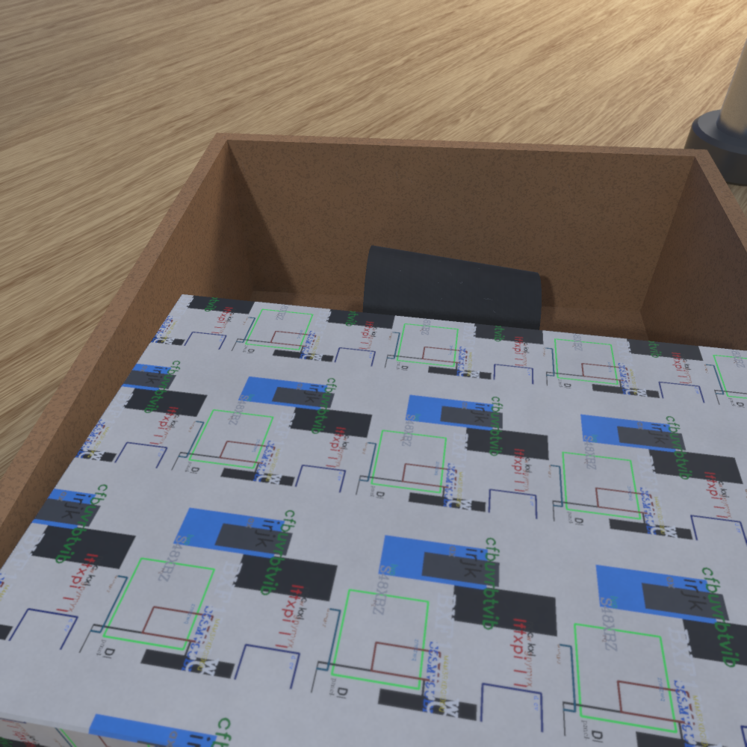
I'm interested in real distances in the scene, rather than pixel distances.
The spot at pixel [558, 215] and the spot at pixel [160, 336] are 0.28 m apart.
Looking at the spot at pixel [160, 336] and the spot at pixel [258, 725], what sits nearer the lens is the spot at pixel [258, 725].
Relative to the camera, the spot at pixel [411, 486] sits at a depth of 0.19 m.
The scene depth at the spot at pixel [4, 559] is 0.21 m.
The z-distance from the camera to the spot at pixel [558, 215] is 0.42 m.
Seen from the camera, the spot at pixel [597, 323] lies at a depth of 0.46 m.
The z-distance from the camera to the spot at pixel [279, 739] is 0.14 m.
